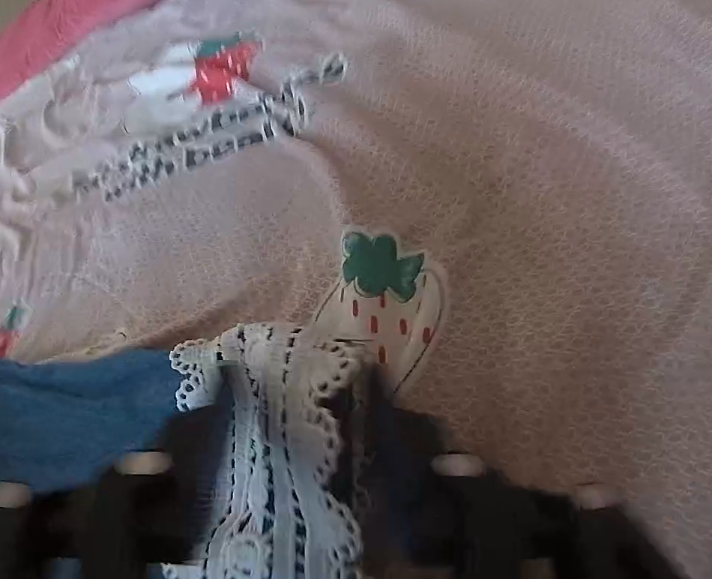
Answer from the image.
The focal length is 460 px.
Input: What's farther from the viewpoint: pixel (350, 78) or the blue cloth at pixel (58, 415)?
Output: pixel (350, 78)
Input: What's farther from the viewpoint: pixel (675, 125) or pixel (452, 90)?
Output: pixel (452, 90)
Input: What's farther from the viewpoint: pixel (36, 443) or pixel (680, 304)?
Output: pixel (36, 443)
Input: What's farther from the viewpoint: pixel (570, 448) or pixel (578, 158)?
Output: pixel (578, 158)
Input: How far does pixel (570, 448) sit from the blue cloth at pixel (58, 415), in cm?
Output: 21.1
Input: Could you tell me how far apart pixel (36, 443) and pixel (350, 78) really are, in cm?
Output: 26.1
Input: Distance, pixel (452, 90) to pixel (680, 304), in cm?
Output: 14.3
